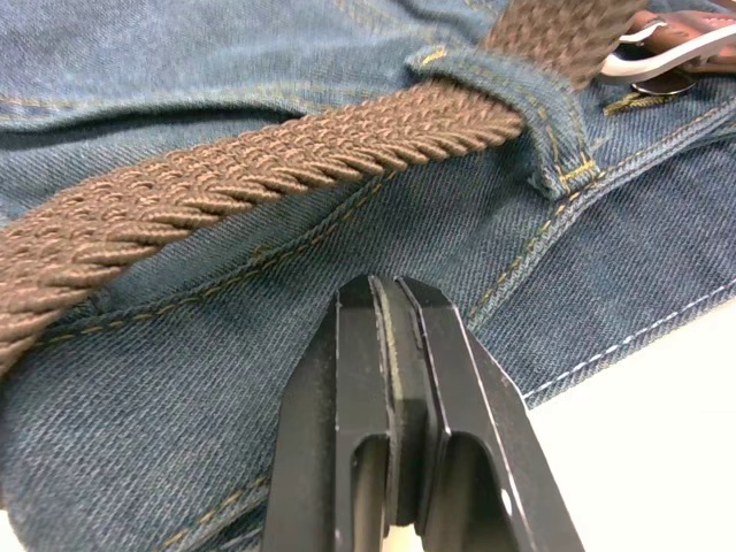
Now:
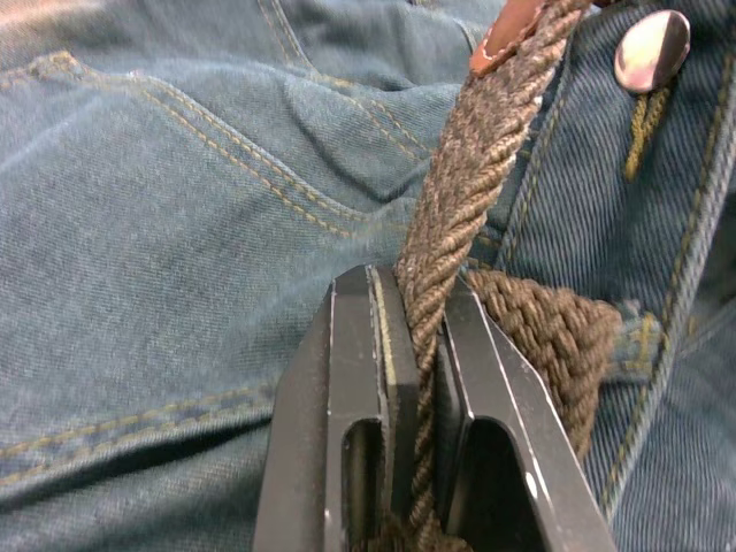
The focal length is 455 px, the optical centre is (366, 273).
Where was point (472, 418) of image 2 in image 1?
on the gripper
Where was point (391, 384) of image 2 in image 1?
on the gripper
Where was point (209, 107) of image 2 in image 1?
out of view
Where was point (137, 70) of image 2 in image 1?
out of view
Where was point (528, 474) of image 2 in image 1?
on the gripper
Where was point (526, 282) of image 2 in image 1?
moved
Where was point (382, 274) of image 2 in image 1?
on the gripper
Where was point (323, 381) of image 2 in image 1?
on the gripper
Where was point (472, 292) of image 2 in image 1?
on the gripper
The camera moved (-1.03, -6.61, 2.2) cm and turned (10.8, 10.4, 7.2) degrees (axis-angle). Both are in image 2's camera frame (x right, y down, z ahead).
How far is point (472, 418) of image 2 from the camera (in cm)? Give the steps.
Same point in image 1: it moves with the camera, so can't triangulate
Depth by eye ≈ 5.7 cm
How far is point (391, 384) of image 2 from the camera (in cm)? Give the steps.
Same point in image 1: it moves with the camera, so can't triangulate
Depth by eye ≈ 6.0 cm
